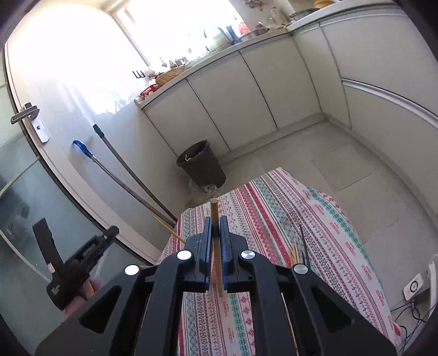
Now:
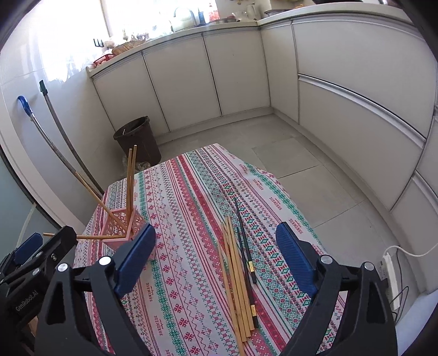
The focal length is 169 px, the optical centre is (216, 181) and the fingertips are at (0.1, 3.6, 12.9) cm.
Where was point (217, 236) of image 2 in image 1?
[285, 261]
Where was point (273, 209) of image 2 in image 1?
[333, 234]
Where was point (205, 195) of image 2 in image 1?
[274, 223]
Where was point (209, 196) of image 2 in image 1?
[277, 224]
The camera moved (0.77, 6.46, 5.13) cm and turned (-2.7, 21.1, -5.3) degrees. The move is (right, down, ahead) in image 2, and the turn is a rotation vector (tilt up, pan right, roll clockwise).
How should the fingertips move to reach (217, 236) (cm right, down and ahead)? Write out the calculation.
Same point in image 1: (285, 261)
Lens distortion: too large to triangulate
Estimated depth ≈ 32.4 cm
Right of the camera ≈ 0.2 cm
Down from the camera ≈ 11.1 cm
Offset = (right, down, depth) - fingertips = (0.2, 11.1, 32.4) - (0.1, 3.6, 12.9) = (0.1, 7.5, 19.5) cm
Between the fingers? no
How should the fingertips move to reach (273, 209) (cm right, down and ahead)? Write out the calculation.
Same point in image 1: (333, 234)
Lens distortion: too large to triangulate
Estimated depth ≈ 33.9 cm
Right of the camera ≈ 12.2 cm
Down from the camera ≈ 6.0 cm
Offset = (right, down, depth) - fingertips = (12.2, 6.0, 33.9) - (0.1, 3.6, 12.9) = (12.1, 2.4, 21.0) cm
Between the fingers? no
